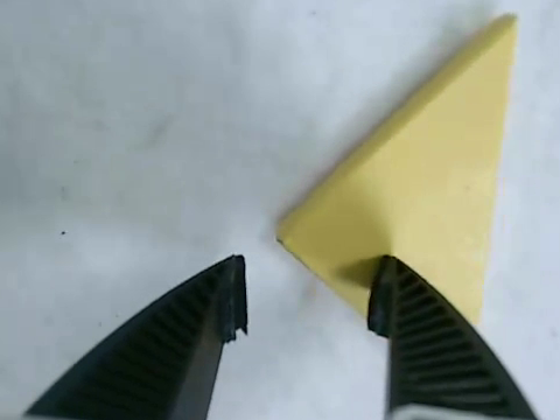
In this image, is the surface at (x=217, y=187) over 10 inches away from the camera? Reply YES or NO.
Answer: NO
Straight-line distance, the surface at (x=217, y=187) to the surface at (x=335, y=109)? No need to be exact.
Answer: ~4 centimeters
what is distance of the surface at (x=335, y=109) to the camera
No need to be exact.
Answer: ~13 centimeters
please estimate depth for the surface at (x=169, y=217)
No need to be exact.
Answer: ~14 centimeters
